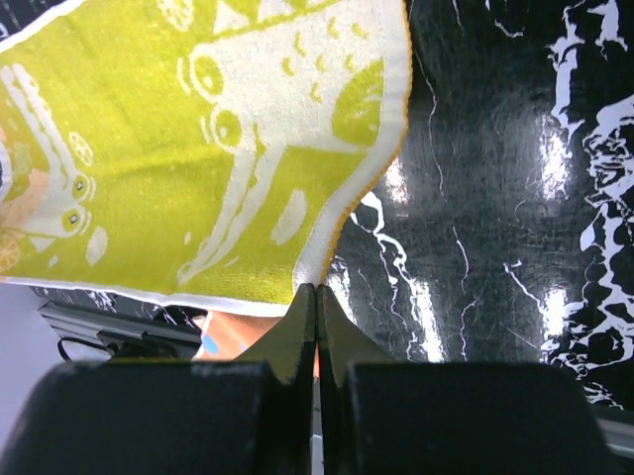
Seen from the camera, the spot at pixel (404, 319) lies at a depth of 12.1 inches.
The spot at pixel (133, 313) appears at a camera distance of 21.8 inches.
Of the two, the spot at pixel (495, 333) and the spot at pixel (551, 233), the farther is the spot at pixel (495, 333).
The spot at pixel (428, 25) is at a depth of 7.3 inches.
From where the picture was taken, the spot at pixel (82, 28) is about 10.9 inches away.
